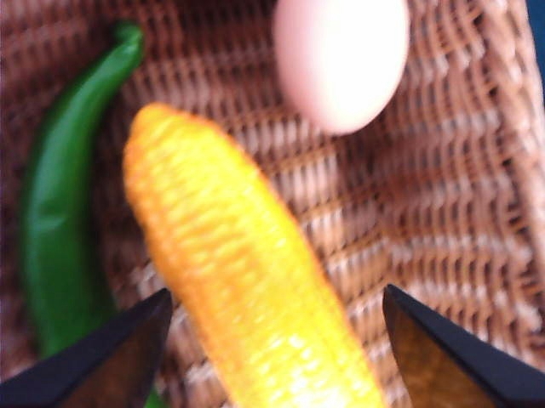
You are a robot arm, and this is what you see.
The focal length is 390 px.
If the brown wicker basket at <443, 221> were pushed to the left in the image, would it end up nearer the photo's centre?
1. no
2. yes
2.
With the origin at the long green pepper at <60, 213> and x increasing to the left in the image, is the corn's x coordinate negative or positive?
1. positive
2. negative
2.
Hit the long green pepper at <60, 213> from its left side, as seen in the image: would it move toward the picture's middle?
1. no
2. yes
2.
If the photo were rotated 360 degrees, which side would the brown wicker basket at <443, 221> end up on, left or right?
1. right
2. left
1.
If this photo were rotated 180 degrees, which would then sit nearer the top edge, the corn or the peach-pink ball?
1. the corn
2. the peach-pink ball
1.
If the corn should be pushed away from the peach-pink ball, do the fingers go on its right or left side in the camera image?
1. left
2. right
2.
